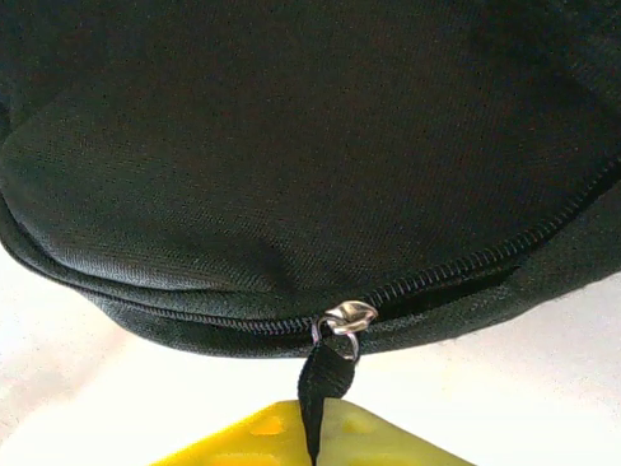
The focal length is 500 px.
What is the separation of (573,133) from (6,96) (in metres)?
0.199

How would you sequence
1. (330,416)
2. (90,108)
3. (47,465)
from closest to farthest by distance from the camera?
(330,416) → (90,108) → (47,465)

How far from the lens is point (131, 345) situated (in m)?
0.297

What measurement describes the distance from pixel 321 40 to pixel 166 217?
7.6 cm

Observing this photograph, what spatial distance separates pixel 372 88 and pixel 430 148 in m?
0.027

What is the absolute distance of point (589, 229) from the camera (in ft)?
0.459

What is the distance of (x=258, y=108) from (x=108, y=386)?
0.230 metres

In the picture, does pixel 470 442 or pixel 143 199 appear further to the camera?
pixel 470 442

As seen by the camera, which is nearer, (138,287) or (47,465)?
(138,287)

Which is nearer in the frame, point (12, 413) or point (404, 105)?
point (404, 105)

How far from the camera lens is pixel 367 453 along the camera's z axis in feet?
0.233

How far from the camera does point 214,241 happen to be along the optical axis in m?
0.142

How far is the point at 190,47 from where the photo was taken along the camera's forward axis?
0.172 m

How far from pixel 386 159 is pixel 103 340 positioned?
236mm

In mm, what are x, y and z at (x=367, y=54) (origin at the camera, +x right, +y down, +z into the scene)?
(18, -57, 160)

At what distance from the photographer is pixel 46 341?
33.2cm

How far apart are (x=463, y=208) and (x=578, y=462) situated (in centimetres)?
13.1

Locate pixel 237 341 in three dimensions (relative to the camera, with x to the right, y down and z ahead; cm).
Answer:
(-2.0, 3.0, 13.7)

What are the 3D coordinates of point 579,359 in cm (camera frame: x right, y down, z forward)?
(10.6, 5.0, 19.5)

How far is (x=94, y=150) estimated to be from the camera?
0.524ft

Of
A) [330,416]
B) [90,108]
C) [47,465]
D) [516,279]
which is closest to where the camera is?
[330,416]

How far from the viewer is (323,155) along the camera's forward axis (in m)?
0.154

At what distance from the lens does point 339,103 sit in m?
0.158
